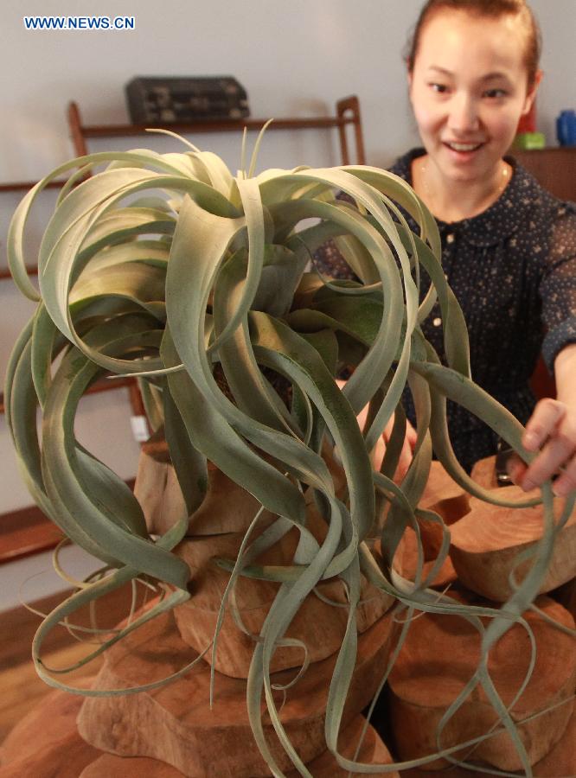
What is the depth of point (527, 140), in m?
2.490
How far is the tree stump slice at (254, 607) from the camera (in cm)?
43.1
